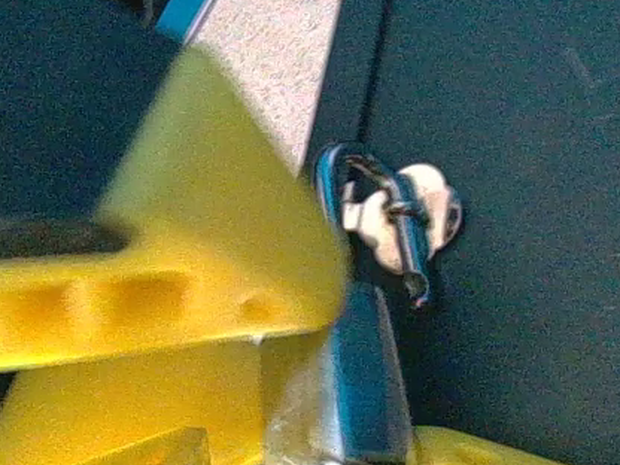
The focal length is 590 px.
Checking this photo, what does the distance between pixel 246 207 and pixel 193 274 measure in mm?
11

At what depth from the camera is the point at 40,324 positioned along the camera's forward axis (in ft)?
0.204

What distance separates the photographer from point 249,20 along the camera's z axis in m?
0.424

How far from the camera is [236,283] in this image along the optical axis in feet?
0.218

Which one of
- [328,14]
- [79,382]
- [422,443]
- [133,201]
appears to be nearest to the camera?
[133,201]

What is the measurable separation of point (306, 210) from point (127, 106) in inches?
1.09

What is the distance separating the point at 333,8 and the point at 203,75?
31.4 centimetres

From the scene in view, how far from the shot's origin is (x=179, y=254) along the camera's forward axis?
2.37 inches

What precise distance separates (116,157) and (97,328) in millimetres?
19

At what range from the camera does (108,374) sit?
10.4 centimetres

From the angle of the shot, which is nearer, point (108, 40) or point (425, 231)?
point (108, 40)

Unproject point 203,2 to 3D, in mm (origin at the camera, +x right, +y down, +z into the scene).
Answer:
(-95, -204, 517)

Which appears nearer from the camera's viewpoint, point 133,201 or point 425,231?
point 133,201

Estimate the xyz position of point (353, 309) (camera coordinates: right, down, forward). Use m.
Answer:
(0.007, 0.012, 0.091)

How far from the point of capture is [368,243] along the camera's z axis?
12.4 cm

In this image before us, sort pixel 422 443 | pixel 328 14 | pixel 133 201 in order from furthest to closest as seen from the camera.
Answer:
pixel 328 14
pixel 422 443
pixel 133 201

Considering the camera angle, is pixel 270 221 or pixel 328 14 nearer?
pixel 270 221

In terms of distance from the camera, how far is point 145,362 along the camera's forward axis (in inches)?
4.18

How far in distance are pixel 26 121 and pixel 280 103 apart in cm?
31.7

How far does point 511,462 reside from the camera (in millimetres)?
76

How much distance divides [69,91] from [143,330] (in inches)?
1.11

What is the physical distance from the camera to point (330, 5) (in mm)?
366

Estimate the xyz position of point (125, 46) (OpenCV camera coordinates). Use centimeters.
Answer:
(-2.3, -2.3, 7.3)
